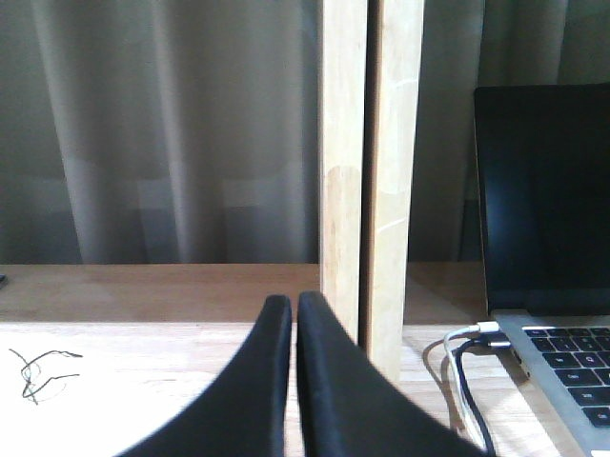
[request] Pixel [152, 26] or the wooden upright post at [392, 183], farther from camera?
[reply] pixel [152, 26]
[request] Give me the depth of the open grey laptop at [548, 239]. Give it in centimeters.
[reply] 44.9 centimeters
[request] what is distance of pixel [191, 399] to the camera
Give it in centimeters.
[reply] 36.1 centimeters
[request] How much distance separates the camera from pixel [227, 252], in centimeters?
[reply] 63.4 centimeters
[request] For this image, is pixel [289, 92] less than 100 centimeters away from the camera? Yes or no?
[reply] yes
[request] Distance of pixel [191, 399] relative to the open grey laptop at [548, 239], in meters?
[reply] 0.349 meters
